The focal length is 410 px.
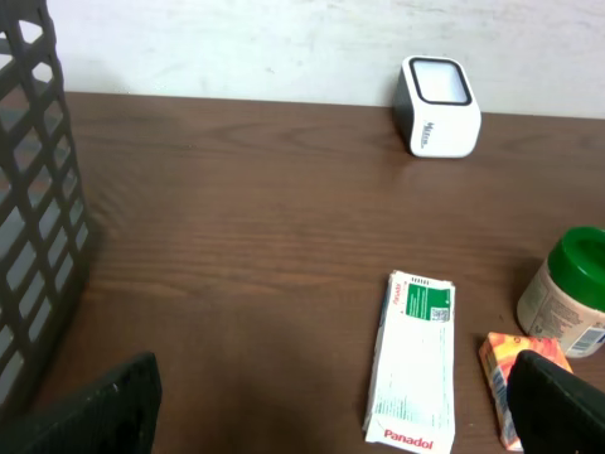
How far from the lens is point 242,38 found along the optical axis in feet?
1.801

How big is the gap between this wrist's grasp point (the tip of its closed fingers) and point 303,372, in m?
0.205

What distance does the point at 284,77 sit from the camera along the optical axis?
1.921ft

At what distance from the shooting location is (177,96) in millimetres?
595

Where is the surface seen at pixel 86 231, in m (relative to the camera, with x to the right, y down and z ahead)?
(-0.157, 0.003, 0.311)

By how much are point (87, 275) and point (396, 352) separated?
24.9 cm

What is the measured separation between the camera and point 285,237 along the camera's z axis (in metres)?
0.390

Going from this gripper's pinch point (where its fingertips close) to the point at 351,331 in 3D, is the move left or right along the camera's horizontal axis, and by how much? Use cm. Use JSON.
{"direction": "right", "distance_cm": 3.2}

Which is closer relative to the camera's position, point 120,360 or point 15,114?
point 15,114

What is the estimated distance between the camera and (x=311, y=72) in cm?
58.3

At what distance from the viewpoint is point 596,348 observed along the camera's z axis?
291mm

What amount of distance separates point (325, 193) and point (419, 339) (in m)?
0.206

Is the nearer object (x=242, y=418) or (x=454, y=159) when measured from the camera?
(x=242, y=418)

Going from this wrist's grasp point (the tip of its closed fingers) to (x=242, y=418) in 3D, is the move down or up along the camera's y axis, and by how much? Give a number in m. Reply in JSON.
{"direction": "down", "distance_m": 0.088}

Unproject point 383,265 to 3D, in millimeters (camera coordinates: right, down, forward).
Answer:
(75, 35, 370)

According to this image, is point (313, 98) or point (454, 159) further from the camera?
point (313, 98)

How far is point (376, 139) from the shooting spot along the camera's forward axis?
1.776ft

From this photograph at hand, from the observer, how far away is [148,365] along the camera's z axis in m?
0.094

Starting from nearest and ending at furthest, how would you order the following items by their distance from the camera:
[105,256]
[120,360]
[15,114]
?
[15,114] → [120,360] → [105,256]

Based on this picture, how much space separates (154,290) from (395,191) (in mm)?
270

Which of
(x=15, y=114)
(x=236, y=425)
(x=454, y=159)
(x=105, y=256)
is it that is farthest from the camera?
(x=454, y=159)

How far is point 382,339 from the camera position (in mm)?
286

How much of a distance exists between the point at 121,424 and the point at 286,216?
33.4 cm

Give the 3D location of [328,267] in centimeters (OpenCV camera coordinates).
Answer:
(2.4, 3.6, 36.4)

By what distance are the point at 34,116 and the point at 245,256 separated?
191 millimetres

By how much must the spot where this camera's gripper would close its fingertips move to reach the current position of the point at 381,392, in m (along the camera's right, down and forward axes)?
(0.043, 0.071, 0.160)

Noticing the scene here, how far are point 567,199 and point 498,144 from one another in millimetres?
130
